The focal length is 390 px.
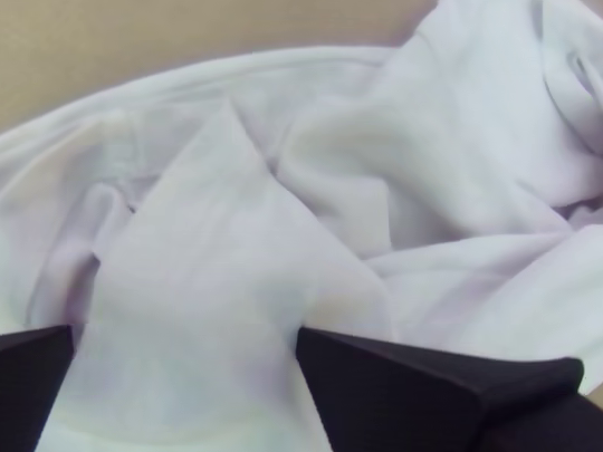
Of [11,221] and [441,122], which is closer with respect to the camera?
[11,221]

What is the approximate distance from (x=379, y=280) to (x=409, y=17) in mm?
142

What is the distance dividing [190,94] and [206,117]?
1.3 cm

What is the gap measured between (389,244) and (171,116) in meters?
0.093

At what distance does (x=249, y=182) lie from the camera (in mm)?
125

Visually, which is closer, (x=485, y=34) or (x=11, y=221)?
(x=11, y=221)

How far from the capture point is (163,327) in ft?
0.350

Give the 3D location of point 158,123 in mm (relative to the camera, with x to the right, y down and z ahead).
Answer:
(-49, -37, 124)

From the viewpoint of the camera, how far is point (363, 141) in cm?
14.1

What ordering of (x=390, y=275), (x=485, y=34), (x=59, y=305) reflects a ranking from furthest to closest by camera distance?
(x=485, y=34) → (x=390, y=275) → (x=59, y=305)

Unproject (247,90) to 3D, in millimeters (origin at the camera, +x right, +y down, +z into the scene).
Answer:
(-19, -53, 144)

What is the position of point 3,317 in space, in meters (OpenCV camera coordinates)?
(-0.094, 0.030, 0.094)

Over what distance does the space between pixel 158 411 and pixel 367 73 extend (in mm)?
156

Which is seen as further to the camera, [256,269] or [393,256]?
[393,256]

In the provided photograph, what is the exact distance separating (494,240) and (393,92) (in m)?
0.070

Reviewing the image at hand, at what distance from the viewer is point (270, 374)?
11.7 cm

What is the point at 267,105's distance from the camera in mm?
145

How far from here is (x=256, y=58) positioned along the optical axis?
15.1 centimetres

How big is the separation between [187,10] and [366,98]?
0.290 feet

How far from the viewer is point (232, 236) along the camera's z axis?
0.388 feet

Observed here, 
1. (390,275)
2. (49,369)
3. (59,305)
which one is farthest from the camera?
(390,275)

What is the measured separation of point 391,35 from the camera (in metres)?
0.178

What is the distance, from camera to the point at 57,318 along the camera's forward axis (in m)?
0.100
